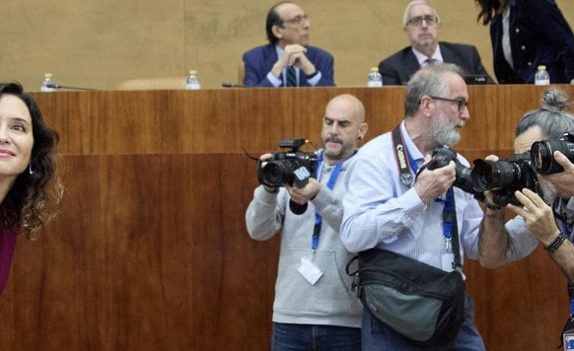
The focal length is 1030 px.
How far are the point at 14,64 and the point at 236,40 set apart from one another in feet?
4.36

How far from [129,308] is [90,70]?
9.43 feet

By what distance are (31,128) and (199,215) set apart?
1376 mm

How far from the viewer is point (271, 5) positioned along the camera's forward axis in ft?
20.3

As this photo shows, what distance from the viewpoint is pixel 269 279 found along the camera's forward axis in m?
3.66

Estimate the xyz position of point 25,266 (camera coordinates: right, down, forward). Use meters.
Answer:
(-0.93, 0.33, 3.73)

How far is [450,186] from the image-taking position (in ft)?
9.41

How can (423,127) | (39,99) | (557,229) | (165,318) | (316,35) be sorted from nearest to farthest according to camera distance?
1. (557,229)
2. (423,127)
3. (165,318)
4. (39,99)
5. (316,35)

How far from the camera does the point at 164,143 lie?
14.1 ft

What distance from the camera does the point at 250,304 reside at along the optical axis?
3.66 m

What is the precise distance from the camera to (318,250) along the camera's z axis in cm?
331

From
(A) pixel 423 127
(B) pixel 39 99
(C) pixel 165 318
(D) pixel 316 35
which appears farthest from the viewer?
(D) pixel 316 35

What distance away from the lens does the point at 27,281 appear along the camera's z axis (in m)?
3.73

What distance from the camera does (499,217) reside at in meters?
2.94

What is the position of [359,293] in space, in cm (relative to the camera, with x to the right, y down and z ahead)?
(21, 34, 298)

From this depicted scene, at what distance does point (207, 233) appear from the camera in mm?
3697

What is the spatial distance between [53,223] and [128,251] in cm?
29

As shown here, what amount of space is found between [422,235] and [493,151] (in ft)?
2.34

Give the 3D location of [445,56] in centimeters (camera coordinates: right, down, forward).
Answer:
(74, -56, 485)

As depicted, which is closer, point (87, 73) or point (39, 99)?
point (39, 99)

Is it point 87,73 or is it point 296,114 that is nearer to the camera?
point 296,114

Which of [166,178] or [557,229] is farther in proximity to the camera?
[166,178]

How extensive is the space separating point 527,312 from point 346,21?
10.1 feet
